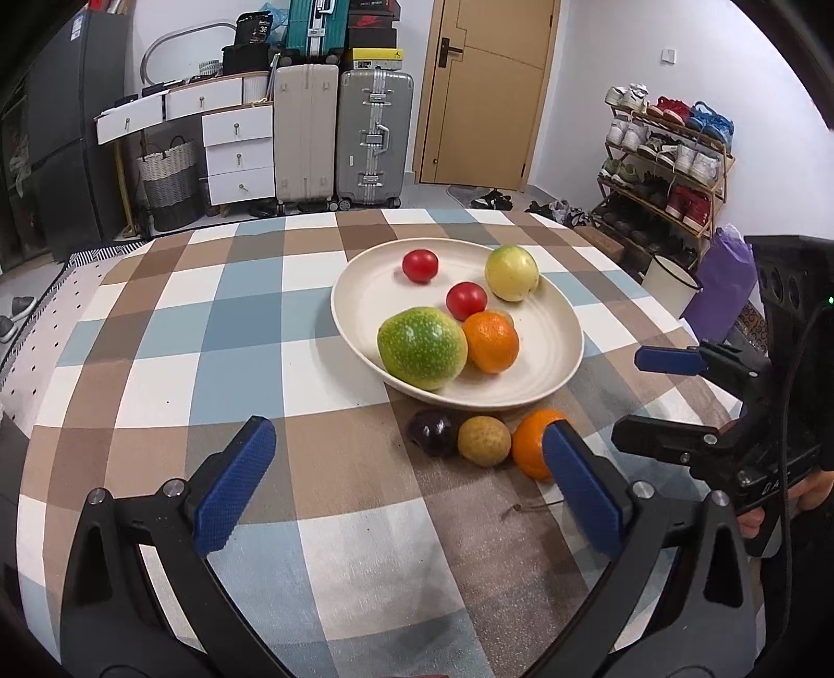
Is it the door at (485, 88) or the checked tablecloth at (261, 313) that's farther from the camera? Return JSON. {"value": "door"}
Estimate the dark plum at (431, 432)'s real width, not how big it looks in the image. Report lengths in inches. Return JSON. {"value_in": 1.2}
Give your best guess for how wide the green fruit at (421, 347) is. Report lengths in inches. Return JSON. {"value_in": 2.3}
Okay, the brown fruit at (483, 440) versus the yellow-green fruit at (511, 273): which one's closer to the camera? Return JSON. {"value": "brown fruit"}
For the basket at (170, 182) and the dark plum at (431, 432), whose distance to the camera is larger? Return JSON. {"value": "basket"}
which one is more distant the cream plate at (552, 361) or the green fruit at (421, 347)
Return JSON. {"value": "cream plate"}
